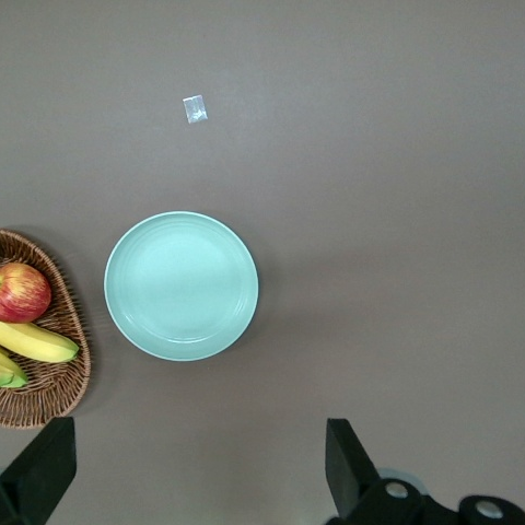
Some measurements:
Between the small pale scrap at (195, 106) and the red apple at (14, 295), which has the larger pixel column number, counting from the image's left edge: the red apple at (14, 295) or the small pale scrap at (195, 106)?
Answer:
the small pale scrap
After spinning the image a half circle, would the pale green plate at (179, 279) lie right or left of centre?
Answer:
right
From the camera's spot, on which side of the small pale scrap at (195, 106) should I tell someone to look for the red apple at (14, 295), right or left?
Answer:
left
